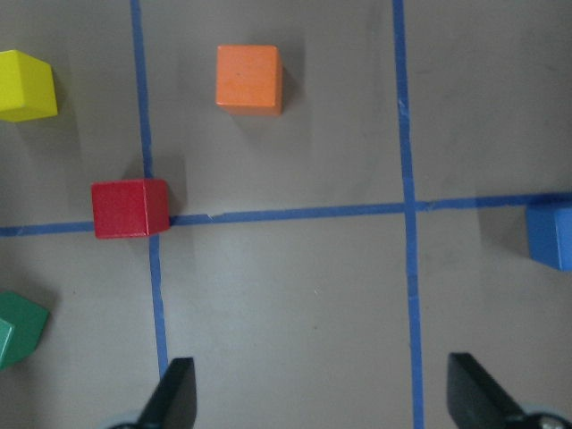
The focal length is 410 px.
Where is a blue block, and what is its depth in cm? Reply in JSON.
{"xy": [549, 221], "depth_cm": 33.7}
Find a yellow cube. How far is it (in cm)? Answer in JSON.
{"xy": [27, 80], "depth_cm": 36.0}
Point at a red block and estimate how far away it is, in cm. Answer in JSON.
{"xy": [130, 207], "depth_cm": 35.1}
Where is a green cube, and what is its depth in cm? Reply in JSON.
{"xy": [22, 317], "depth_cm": 38.8}
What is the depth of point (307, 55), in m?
0.380
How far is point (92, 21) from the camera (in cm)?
39.3
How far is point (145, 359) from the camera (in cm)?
41.3
